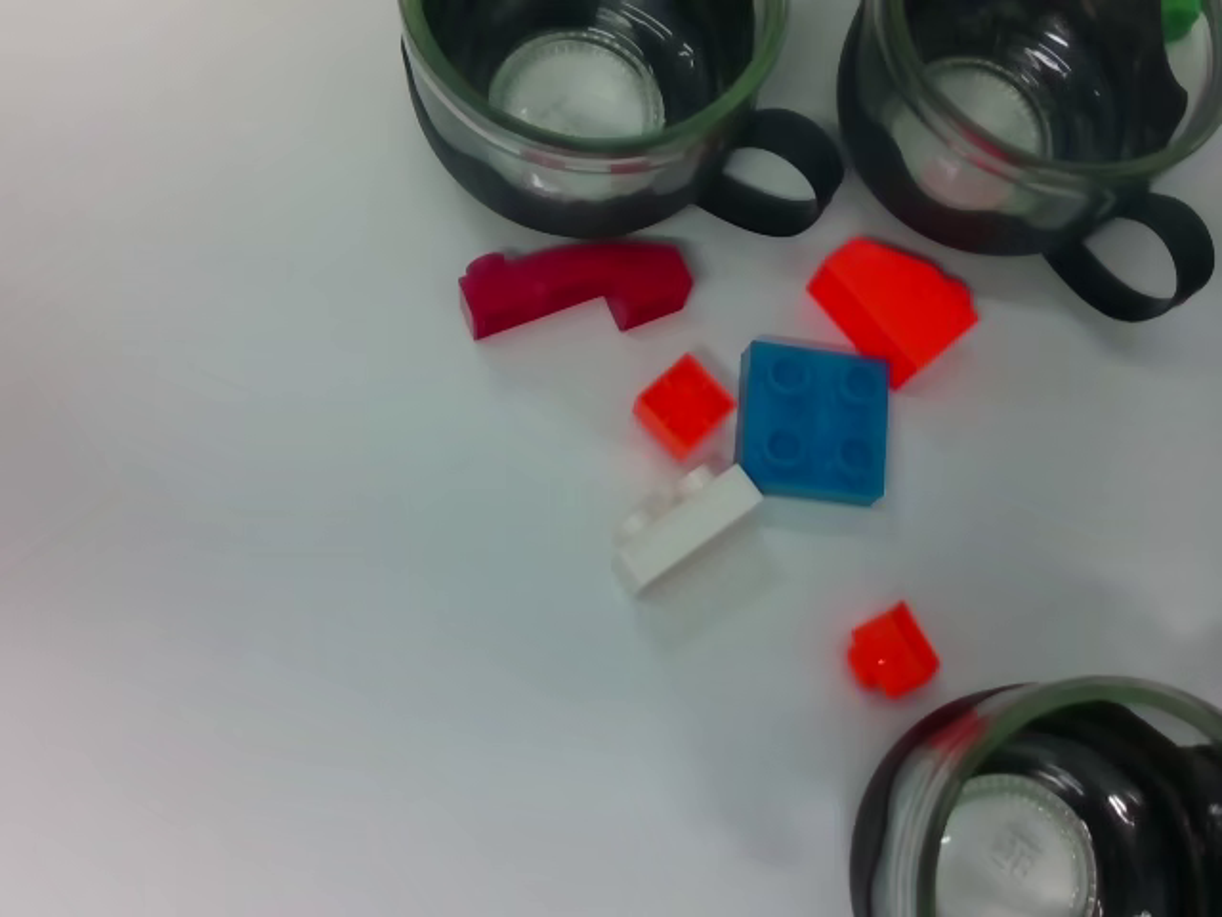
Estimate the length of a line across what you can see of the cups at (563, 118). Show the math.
Real size: about 8.0 cm
Edges: (419, 118), (804, 118)
Size in pixels = 804 - 419 = 385 px
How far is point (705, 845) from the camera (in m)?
0.235
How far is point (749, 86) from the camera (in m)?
0.220
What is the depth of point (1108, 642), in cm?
25.5
